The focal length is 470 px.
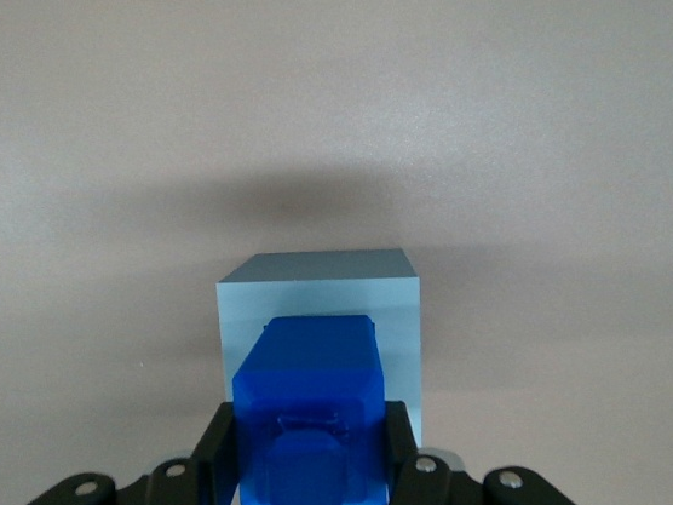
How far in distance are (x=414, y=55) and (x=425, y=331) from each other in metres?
0.163

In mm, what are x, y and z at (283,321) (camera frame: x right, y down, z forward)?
(-22, 29, 195)

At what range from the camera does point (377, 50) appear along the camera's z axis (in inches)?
10.46

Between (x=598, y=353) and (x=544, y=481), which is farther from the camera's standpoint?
(x=598, y=353)

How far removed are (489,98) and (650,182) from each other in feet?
0.353

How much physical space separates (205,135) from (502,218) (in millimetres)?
183

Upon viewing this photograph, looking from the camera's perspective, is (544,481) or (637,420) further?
(637,420)

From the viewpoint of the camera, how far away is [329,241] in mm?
281

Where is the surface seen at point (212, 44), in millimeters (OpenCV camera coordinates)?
(-72, -120, 269)

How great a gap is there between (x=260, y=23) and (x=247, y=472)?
23.7cm

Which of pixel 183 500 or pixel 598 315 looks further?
pixel 598 315

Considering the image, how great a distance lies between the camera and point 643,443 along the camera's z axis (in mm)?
288

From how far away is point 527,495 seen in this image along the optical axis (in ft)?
0.301

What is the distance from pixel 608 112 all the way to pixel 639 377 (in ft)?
0.534

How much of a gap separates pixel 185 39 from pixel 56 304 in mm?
181

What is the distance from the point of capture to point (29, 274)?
0.291m

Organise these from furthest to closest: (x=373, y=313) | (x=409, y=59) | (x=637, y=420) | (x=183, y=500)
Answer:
(x=637, y=420), (x=409, y=59), (x=373, y=313), (x=183, y=500)

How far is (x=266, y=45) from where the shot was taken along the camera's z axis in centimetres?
26.8

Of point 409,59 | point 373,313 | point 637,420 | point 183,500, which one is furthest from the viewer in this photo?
point 637,420

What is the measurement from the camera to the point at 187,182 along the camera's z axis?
279 mm

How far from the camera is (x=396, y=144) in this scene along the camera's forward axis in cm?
27.2

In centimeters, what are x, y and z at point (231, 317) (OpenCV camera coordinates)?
(-4.6, 2.9, 20.7)

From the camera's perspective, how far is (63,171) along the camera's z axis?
0.925 feet
